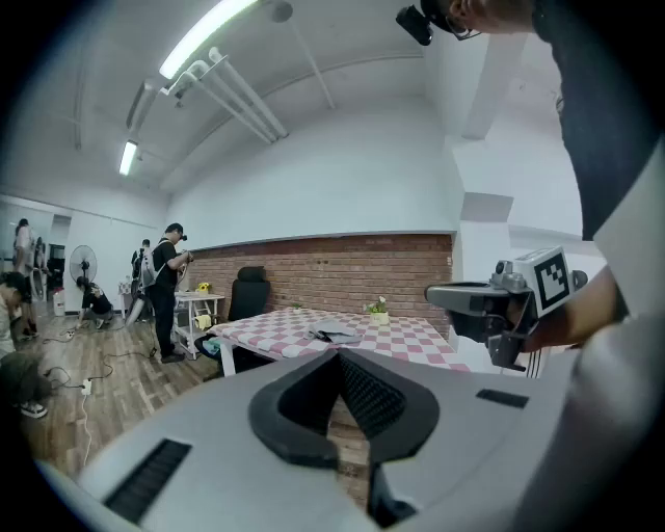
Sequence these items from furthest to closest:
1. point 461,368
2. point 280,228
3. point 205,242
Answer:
point 205,242 → point 280,228 → point 461,368

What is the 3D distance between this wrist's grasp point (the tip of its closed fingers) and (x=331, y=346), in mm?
616

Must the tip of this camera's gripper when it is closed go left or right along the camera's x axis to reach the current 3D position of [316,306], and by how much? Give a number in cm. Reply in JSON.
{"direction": "left", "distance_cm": 18.7}

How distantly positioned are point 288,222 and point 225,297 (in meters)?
1.417

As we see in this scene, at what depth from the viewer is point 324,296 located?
1.423 m

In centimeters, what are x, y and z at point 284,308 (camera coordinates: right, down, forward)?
(-53.2, 40.0, 155.7)

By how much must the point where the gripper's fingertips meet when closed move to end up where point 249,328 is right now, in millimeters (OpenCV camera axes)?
(-495, 284, 687)

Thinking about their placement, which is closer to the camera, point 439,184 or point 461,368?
point 461,368

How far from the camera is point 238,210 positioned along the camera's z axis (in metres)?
1.720

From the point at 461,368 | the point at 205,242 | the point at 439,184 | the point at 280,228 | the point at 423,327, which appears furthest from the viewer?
the point at 205,242

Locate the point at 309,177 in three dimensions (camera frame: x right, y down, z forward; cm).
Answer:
(-26.1, -92.0, 141.2)

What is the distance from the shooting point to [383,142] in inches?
46.97

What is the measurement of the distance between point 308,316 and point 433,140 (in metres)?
1.902

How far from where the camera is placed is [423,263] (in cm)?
117.3

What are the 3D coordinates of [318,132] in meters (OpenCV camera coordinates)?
(-0.192, -1.554, 1.432)

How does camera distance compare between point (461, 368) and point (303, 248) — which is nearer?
point (461, 368)

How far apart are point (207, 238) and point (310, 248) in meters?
1.746

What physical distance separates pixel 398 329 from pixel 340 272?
70.2 centimetres

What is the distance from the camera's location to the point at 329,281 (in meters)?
1.418

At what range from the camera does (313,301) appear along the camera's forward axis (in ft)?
4.771

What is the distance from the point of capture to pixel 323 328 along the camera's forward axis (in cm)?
70.2

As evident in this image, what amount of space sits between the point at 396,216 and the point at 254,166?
6.234ft

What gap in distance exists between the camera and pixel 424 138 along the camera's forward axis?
1.073 metres

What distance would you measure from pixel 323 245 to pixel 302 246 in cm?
22.6

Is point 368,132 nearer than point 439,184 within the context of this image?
No

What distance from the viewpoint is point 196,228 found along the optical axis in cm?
209.2

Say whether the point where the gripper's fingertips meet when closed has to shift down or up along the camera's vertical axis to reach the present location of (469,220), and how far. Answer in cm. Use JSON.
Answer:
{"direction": "up", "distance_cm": 40.7}
